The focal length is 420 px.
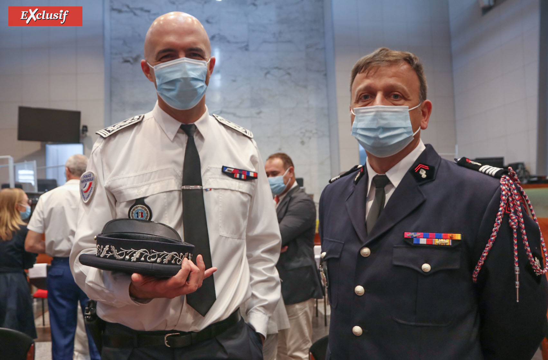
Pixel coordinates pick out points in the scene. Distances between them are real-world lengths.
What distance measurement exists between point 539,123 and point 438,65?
3253 millimetres

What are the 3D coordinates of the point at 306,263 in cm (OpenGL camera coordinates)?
(26, -66, -339)

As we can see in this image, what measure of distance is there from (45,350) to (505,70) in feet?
31.9

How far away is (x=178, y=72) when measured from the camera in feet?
5.13

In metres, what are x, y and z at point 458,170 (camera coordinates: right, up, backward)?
(0.59, 0.03, -1.35)

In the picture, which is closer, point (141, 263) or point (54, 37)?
point (141, 263)

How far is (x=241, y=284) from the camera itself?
1532mm

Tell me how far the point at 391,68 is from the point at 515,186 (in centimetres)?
54

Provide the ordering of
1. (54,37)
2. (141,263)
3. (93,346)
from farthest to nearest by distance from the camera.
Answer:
(54,37) > (93,346) > (141,263)

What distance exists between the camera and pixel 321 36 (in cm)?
1091

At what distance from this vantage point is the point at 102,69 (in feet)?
32.7

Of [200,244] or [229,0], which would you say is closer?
[200,244]

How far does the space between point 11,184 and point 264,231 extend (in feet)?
22.0

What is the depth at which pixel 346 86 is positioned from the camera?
33.2ft

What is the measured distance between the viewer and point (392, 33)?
1073 centimetres

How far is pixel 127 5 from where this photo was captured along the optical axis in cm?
1062

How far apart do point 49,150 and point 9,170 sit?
1801 mm

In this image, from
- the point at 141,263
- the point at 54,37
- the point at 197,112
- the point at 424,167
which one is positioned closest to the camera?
the point at 141,263

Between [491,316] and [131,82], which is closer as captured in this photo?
[491,316]

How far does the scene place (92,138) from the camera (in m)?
9.95

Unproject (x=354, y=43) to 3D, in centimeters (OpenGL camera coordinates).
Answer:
(196, 334, -1039)

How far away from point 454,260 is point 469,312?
156 mm

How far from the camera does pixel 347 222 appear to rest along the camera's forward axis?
1.46 metres
